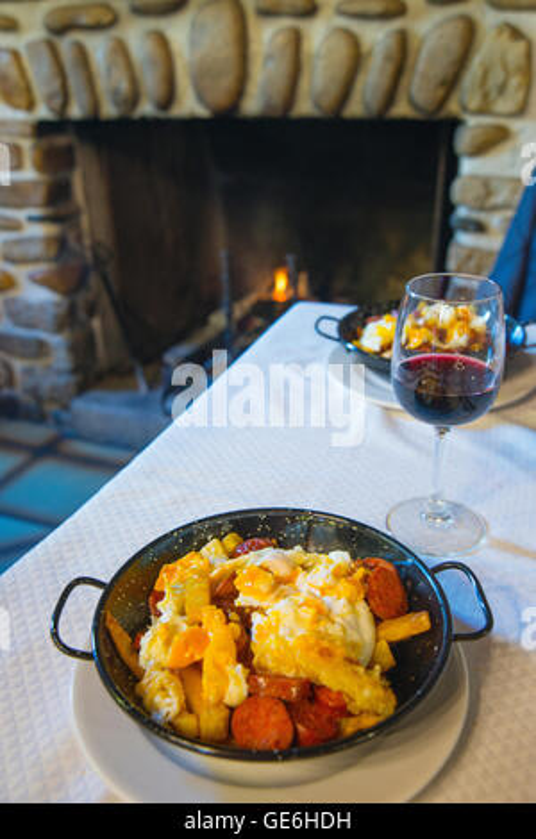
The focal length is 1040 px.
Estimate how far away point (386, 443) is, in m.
0.930
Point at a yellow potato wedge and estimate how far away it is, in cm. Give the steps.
Pixel: (124, 645)
Edge pixels: (106, 611), (142, 677)
Size in the image = √((142 - 106)² + (677 - 611)²) = 75 px
Actual size ≈ 4.5 cm
Distance from the camera = focal length · actual size / size in the image = 1040 · 4.5 / 75 = 62.4 cm
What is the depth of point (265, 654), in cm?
60.2
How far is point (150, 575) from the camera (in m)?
0.681
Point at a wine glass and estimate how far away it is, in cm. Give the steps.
Pixel: (445, 391)
Edge pixels: (435, 556), (456, 274)
Size in the image = √((456 - 435)² + (556 - 274)²) = 283 px
Actual size ≈ 21.1 cm
Distance from the camera = focal length · actual size / size in the image = 1040 · 21.1 / 283 = 77.5 cm
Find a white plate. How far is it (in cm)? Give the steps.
Pixel: (347, 786)
Edge pixels: (86, 754), (454, 747)
Size in the image = √((454 - 86)² + (754 - 747)²) = 368 px
Actual size ≈ 20.7 cm
Distance from the camera = focal length · actual size / size in the image = 1040 · 20.7 / 368 = 58.5 cm
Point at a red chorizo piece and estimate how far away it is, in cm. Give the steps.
Pixel: (279, 688)
Edge pixels: (249, 682), (309, 691)
Size in the image = √((309 - 249)² + (691 - 682)²) = 61 px
Actual size ≈ 3.5 cm
Distance from the camera = focal length · actual size / size in the image = 1040 · 3.5 / 61 = 59.7 cm
